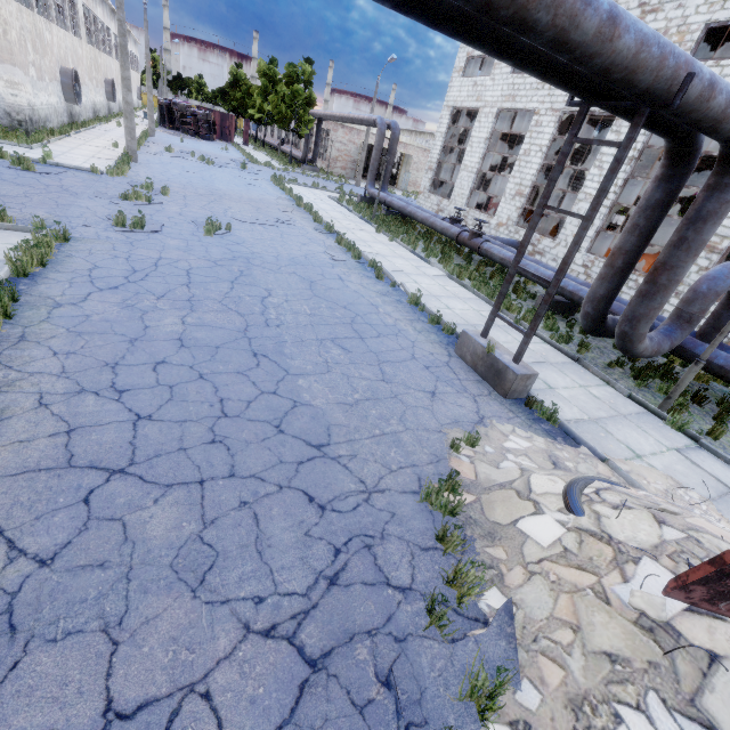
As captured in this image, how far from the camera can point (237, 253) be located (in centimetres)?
1064

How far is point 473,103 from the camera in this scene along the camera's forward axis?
2172 cm

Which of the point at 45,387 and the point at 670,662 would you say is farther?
the point at 45,387

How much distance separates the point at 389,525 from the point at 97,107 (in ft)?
148

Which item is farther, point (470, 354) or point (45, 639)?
point (470, 354)

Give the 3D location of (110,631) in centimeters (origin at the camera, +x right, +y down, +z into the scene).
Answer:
(-189, 197, 270)

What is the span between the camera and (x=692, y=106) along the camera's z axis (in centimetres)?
502

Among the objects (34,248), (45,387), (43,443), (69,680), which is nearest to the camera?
(69,680)

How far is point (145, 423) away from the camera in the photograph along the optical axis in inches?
175

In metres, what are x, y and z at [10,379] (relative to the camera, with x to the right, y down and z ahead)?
(-4.43, 0.18, 4.56)

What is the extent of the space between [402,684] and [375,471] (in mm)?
2155

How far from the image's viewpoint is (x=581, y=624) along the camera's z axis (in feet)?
10.2

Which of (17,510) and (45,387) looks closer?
(17,510)

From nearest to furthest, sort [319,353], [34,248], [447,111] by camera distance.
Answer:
[319,353] → [34,248] → [447,111]

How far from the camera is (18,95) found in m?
17.1

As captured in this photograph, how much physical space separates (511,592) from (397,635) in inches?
48.7

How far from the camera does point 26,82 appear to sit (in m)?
17.7

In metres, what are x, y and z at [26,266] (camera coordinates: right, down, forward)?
(-6.17, -1.80, 6.66)

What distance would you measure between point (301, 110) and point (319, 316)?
3773 cm

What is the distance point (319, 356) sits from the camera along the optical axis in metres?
6.77

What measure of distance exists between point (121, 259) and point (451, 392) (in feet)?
26.1

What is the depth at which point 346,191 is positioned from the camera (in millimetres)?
30953

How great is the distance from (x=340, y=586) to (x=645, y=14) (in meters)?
21.3
